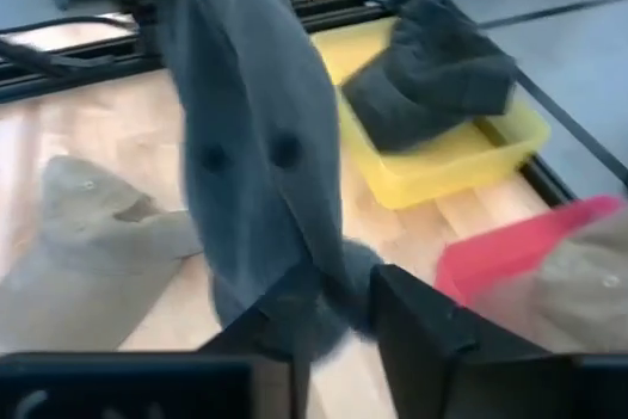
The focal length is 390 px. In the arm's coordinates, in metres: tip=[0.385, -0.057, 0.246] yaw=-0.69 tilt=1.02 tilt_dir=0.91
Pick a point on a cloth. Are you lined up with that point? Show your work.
Cloth: at (244, 48)
Going straight down, the gripper lands at: (343, 271)
Gap right in the image: about -0.024 m
Gap up in the image: about 0.042 m
Image right, in the arm's axes = (cos(yaw), sin(yaw)) = (cos(-0.69), sin(-0.69)) = (0.771, -0.637)
Image up, in the arm's axes = (-sin(yaw), cos(yaw)) = (0.637, 0.771)
Move = gap right * image right + gap up * image up = -0.024 * (0.771, -0.637) + 0.042 * (0.637, 0.771) = (0.008, 0.048) m
New position = tip + move = (0.385, -0.057) + (0.008, 0.048) = (0.393, -0.009) m
Length of the move = sqrt(0.008^2 + 0.048^2) = 0.049 m
Lined up (within 0.02 m)? 0.049 >= 0.02, so no
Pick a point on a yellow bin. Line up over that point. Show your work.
Yellow bin: at (472, 168)
Going straight down, the gripper lands at: (343, 271)
Gap right in the image: about 0.149 m
Gap up in the image: about 0.220 m
Image right, in the arm's axes = (cos(yaw), sin(yaw)) = (cos(-0.69), sin(-0.69)) = (0.771, -0.637)
Image up, in the arm's axes = (-sin(yaw), cos(yaw)) = (0.637, 0.771)
Move = gap right * image right + gap up * image up = 0.149 * (0.771, -0.637) + 0.220 * (0.637, 0.771) = (0.255, 0.075) m
New position = tip + move = (0.385, -0.057) + (0.255, 0.075) = (0.640, 0.018) m
Length of the move = sqrt(0.255^2 + 0.075^2) = 0.266 m
Lined up before the move (within 0.02 m)? 0.266 >= 0.02, so no
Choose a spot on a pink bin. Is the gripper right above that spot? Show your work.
Pink bin: at (509, 250)
Going straight down, the gripper lands at: (343, 271)
Gap right in the image: about 0.169 m
Gap up in the image: about 0.137 m
Image right, in the arm's axes = (cos(yaw), sin(yaw)) = (cos(-0.69), sin(-0.69)) = (0.771, -0.637)
Image up, in the arm's axes = (-sin(yaw), cos(yaw)) = (0.637, 0.771)
Move = gap right * image right + gap up * image up = 0.169 * (0.771, -0.637) + 0.137 * (0.637, 0.771) = (0.218, -0.002) m
New position = tip + move = (0.385, -0.057) + (0.218, -0.002) = (0.603, -0.059) m
Length of the move = sqrt(0.218^2 + (-0.002)^2) = 0.218 m
Lined up (within 0.02 m)? 0.218 >= 0.02, so no
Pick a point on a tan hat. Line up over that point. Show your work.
Tan hat: at (77, 294)
Going straight down, the gripper lands at: (343, 271)
Gap right in the image: about -0.242 m
Gap up in the image: about 0.105 m (measured in the arm's xy plane; from this camera angle, the point appears below the landing spot)
Image right, in the arm's axes = (cos(yaw), sin(yaw)) = (cos(-0.69), sin(-0.69)) = (0.771, -0.637)
Image up, in the arm's axes = (-sin(yaw), cos(yaw)) = (0.637, 0.771)
Move = gap right * image right + gap up * image up = -0.242 * (0.771, -0.637) + 0.105 * (0.637, 0.771) = (-0.120, 0.235) m
New position = tip + move = (0.385, -0.057) + (-0.120, 0.235) = (0.265, 0.178) m
Length of the move = sqrt((-0.120)^2 + 0.235^2) = 0.264 m
Lined up before the move (within 0.02 m)? 0.264 >= 0.02, so no
